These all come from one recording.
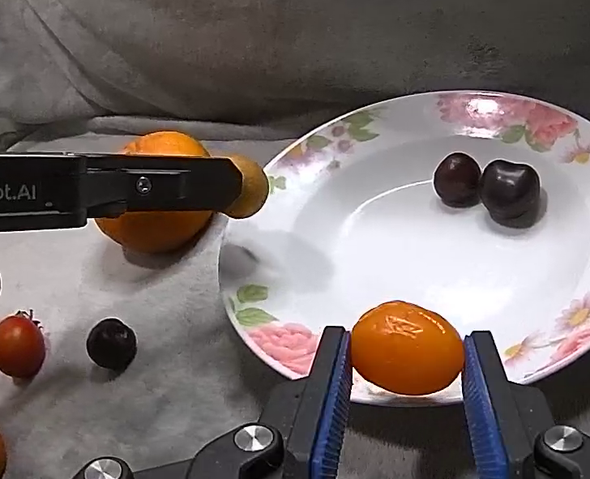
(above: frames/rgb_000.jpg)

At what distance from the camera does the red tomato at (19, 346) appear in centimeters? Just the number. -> 23.5
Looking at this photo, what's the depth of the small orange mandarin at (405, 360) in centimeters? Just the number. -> 11.2
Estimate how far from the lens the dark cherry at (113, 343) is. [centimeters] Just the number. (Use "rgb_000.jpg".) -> 21.9
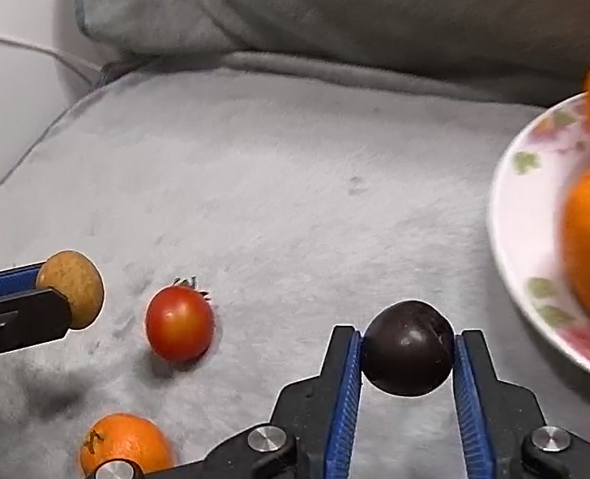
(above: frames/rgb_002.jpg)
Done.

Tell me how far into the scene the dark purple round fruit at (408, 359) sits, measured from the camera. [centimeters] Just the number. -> 10.9
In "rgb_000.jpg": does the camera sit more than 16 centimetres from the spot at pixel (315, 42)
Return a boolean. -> True
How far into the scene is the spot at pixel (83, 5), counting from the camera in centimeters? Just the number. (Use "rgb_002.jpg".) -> 40.4
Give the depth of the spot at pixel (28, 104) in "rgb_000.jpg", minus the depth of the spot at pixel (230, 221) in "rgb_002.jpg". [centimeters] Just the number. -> 17.6
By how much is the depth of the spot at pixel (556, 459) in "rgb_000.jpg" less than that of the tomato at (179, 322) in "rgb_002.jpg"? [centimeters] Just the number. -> 14.4
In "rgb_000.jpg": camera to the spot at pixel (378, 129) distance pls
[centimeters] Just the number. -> 25.8
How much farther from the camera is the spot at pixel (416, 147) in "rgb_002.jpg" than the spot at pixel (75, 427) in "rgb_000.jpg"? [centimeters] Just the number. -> 5.7
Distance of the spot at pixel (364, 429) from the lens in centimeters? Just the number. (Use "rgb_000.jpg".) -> 16.7
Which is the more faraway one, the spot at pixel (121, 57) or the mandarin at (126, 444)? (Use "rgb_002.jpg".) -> spot at pixel (121, 57)
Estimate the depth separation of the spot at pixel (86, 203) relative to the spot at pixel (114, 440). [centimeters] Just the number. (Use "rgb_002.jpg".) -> 17.4
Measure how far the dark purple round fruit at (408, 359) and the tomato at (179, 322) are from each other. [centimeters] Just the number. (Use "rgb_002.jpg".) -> 12.6
